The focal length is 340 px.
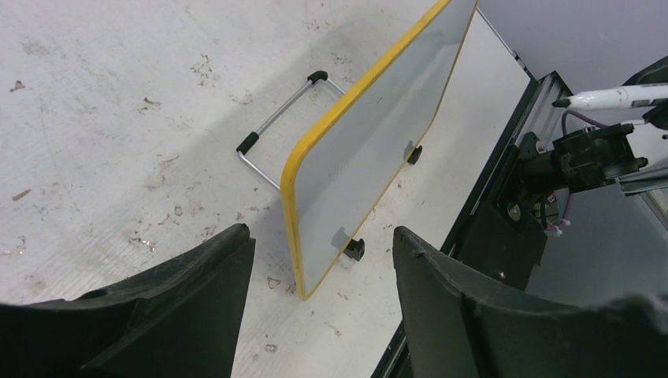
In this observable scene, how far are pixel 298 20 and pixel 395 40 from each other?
0.523ft

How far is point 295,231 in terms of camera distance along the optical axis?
0.20 meters

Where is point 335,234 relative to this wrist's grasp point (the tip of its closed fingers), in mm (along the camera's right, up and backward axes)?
(8, -18, -142)

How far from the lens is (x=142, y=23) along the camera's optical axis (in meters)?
0.34

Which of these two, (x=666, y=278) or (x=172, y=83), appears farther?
(x=666, y=278)

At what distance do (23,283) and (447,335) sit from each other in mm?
307

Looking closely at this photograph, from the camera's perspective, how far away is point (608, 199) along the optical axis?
689mm

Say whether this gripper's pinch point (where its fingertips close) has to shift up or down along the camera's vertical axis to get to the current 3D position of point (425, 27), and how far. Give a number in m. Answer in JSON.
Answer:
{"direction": "up", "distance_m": 0.125}

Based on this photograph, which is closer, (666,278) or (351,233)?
(351,233)

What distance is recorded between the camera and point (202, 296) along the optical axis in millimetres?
94

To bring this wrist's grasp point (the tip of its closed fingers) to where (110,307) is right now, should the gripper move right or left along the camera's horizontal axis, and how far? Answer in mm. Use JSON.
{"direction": "left", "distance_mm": 33}

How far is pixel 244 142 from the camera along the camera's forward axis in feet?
1.15

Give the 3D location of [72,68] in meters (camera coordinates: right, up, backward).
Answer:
(-0.230, 0.110, -0.299)

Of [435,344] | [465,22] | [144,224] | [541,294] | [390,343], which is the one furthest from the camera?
[541,294]

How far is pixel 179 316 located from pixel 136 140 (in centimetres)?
27.8

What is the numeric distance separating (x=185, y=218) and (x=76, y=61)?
170 millimetres

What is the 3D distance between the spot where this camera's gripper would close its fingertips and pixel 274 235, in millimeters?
205

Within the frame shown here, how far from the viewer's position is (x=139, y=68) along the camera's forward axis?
0.33 meters

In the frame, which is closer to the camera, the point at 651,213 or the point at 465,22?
the point at 465,22

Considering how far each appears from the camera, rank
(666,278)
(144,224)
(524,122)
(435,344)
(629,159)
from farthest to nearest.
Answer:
(666,278) > (524,122) > (629,159) > (144,224) > (435,344)

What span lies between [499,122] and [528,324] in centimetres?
61.2

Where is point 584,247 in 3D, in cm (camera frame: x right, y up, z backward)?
(45.4, -9.7, -60.5)

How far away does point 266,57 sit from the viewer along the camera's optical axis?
395 mm

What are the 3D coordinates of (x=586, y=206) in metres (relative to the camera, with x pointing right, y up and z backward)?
(0.485, -0.025, -0.642)

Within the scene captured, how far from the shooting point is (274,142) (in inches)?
14.64

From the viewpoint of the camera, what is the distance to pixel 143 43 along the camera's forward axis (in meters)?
0.33

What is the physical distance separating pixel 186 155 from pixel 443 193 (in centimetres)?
33.1
